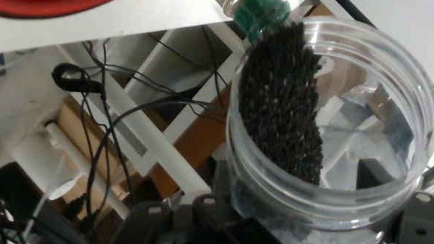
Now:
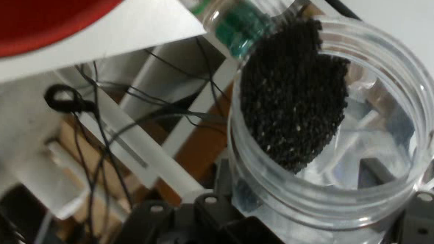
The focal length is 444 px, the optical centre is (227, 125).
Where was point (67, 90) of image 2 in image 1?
[75, 69]
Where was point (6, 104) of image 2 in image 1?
[8, 82]
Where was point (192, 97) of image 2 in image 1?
[196, 88]
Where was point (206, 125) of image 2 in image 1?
[208, 115]
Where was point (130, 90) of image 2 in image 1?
[136, 75]
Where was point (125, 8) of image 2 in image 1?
out of view
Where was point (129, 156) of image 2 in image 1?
[128, 143]
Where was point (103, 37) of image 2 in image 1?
[121, 14]
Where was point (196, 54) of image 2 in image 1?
[203, 47]
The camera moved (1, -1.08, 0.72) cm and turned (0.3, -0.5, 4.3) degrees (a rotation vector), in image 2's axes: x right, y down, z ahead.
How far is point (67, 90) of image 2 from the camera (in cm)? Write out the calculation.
Match in image 1: (75, 69)
Lens distortion: small
Corrected for the turn = (75, 69) rotated by (-0.3, 0.5, -4.3) degrees = (76, 83)
Parallax in x = 76 − 67 = 9 px, too small to triangulate
Depth by eye ≈ 69.6 cm
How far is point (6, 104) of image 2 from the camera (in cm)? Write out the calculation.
Match in image 1: (8, 82)
Lens distortion: small
Corrected for the turn = (8, 82) rotated by (-0.3, 0.5, -4.3) degrees = (10, 101)
Parallax in x = 10 − 6 = 4 px, too small to triangulate
Depth by eye ≈ 131.9 cm
